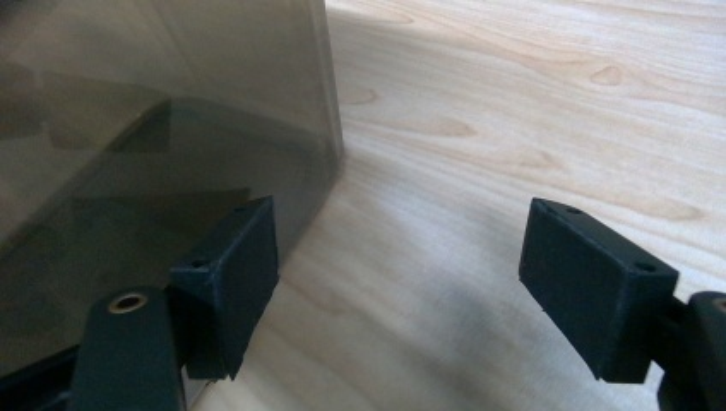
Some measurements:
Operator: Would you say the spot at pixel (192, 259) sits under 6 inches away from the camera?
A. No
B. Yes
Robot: B.
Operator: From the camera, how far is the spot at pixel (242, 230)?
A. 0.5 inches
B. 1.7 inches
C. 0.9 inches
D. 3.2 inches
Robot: D.
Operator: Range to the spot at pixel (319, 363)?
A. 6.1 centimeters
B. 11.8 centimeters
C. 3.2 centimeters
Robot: B.
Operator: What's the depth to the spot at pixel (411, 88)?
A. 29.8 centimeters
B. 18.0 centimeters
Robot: B.
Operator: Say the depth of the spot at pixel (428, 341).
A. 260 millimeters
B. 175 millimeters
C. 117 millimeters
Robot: C.
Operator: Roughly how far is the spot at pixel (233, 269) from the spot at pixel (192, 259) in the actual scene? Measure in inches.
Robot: 0.3 inches
